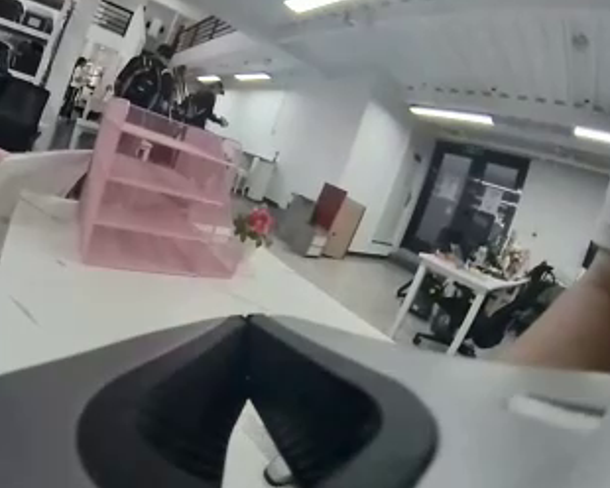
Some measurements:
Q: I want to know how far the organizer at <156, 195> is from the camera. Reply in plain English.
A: That's 0.47m.
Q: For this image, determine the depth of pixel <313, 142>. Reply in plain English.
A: Somewhere near 4.54m.
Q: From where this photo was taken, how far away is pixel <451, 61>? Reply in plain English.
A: Pixel <451, 61> sits about 3.02m away.
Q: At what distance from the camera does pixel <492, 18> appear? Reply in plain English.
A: About 1.84m from the camera.
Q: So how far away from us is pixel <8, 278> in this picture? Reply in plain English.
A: I'd say 0.28m.
